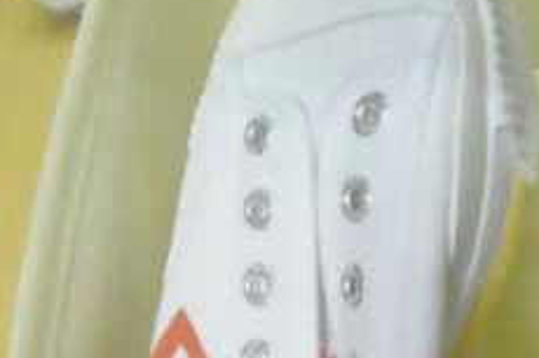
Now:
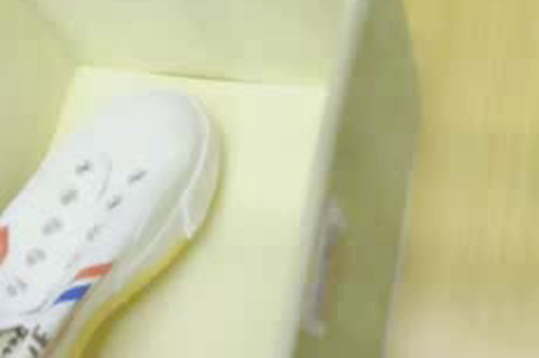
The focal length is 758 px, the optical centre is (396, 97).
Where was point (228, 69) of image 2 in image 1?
out of view
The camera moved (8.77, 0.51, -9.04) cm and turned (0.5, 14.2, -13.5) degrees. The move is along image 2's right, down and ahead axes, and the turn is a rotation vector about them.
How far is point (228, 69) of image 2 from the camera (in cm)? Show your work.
Same point in image 1: out of view, so can't triangulate
Depth by eye ≈ 38.2 cm
